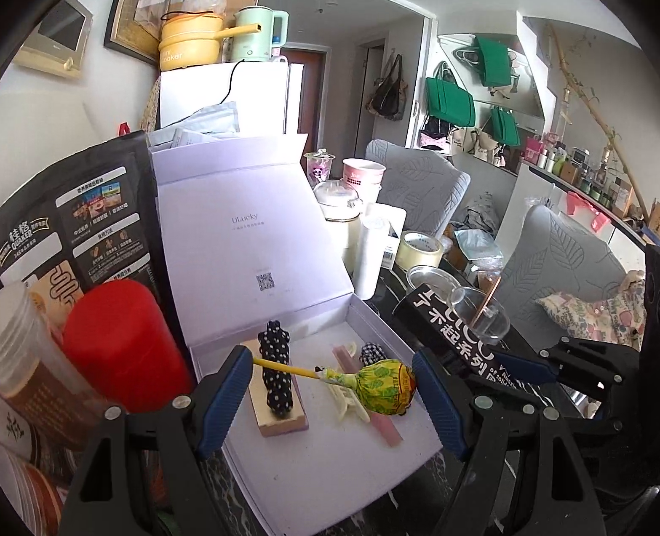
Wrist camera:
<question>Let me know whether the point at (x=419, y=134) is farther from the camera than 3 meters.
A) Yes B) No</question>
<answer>B) No</answer>
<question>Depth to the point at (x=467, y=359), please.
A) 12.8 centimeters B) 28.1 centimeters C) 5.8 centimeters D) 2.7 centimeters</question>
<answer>A) 12.8 centimeters</answer>
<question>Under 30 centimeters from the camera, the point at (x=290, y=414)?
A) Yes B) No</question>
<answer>A) Yes</answer>
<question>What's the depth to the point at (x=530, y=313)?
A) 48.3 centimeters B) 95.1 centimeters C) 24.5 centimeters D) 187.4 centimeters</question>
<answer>A) 48.3 centimeters</answer>
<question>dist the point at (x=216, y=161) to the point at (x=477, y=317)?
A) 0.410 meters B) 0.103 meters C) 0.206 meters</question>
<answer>A) 0.410 meters</answer>
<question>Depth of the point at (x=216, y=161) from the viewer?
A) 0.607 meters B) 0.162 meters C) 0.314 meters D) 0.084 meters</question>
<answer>C) 0.314 meters</answer>
